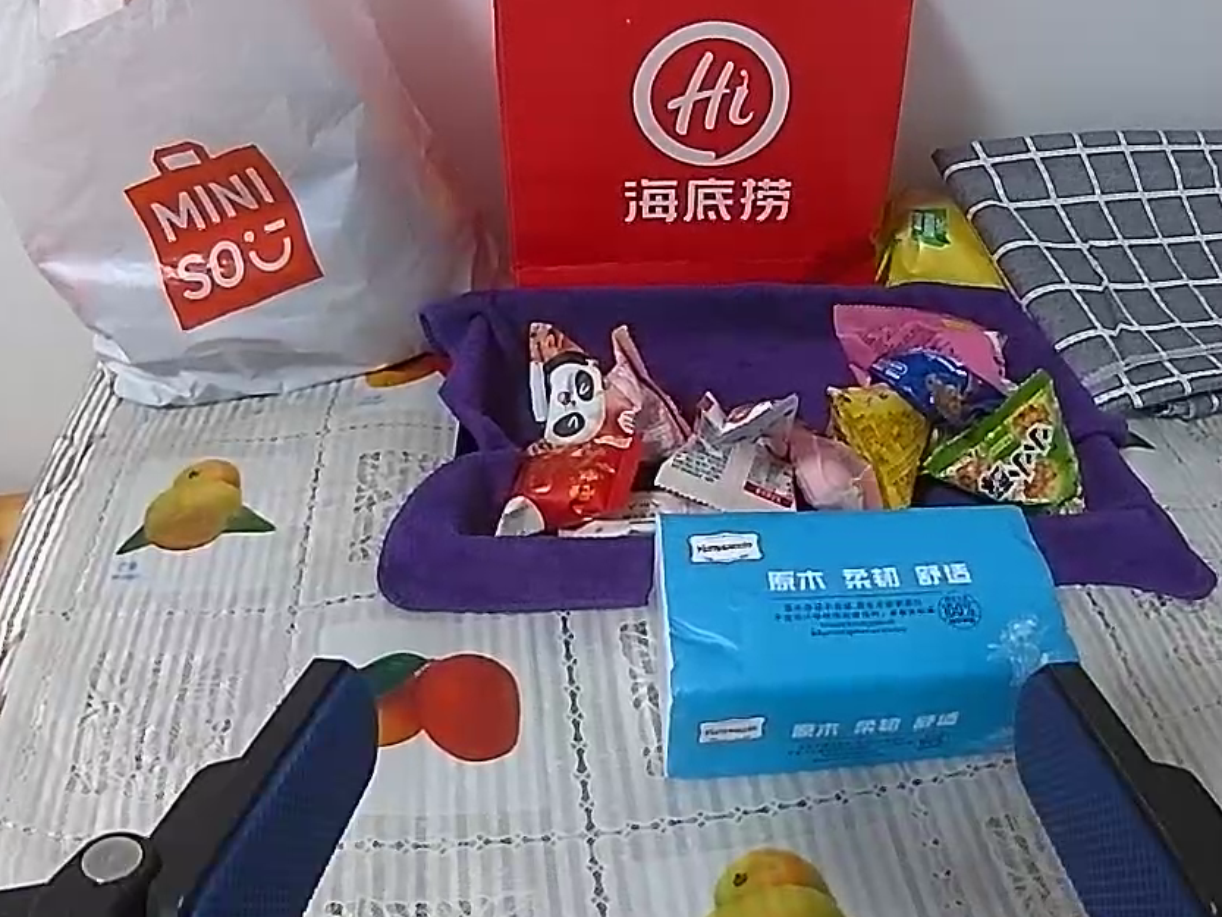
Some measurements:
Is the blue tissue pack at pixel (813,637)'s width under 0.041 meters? no
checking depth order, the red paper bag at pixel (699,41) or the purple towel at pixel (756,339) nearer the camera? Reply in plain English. In the comparison between the red paper bag at pixel (699,41) and the purple towel at pixel (756,339), the closer to the camera is the red paper bag.
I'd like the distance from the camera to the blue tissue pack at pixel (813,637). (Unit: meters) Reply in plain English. From the lens, the blue tissue pack at pixel (813,637) is about 0.307 meters away.
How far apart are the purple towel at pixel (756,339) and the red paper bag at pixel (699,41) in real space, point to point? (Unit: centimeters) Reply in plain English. As the crow flies, the purple towel at pixel (756,339) to the red paper bag at pixel (699,41) is 18.2 centimeters.
